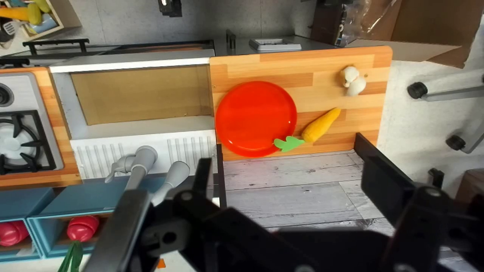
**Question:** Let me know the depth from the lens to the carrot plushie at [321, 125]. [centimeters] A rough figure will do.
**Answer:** 64 cm

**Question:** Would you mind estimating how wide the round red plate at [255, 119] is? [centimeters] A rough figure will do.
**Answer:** 19 cm

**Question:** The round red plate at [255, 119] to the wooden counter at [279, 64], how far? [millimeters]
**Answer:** 134 mm

